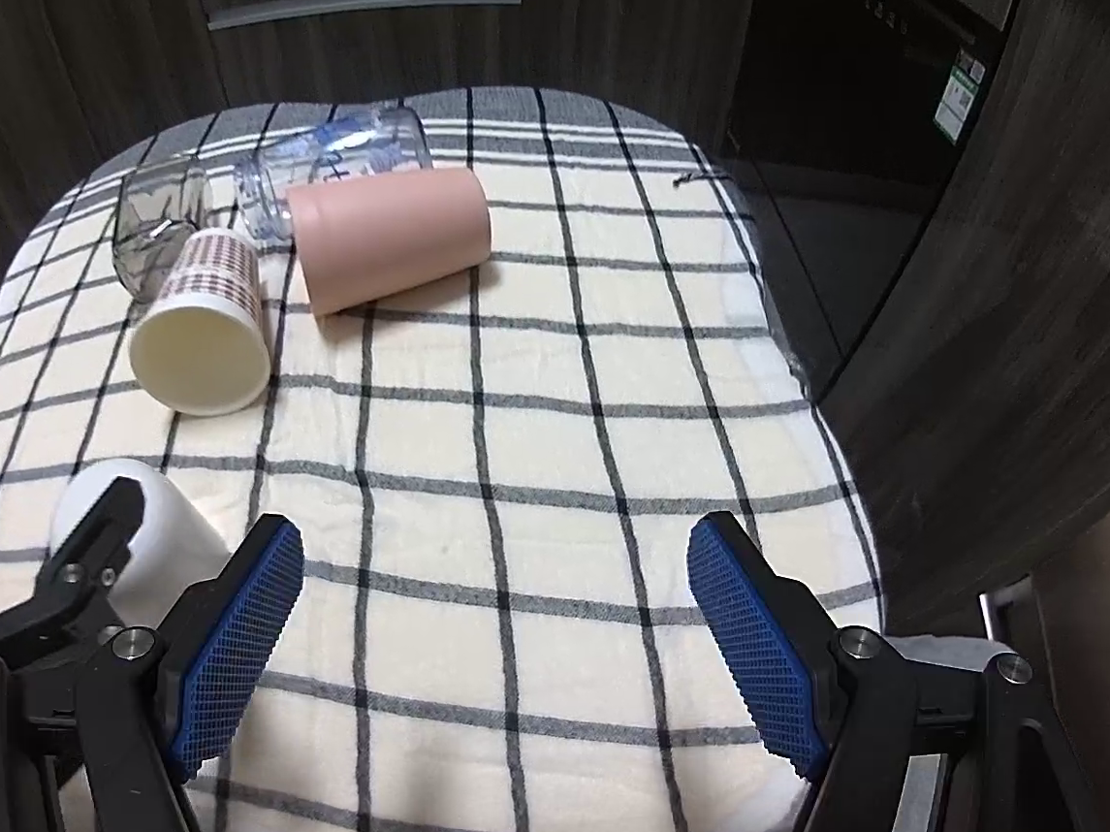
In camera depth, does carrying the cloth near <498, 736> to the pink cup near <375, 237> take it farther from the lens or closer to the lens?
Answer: farther
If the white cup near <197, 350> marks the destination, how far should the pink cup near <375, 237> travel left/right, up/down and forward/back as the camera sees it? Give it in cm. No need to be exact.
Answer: left by 8 cm; down by 6 cm; back by 3 cm
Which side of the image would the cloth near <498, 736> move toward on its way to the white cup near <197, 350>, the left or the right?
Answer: left
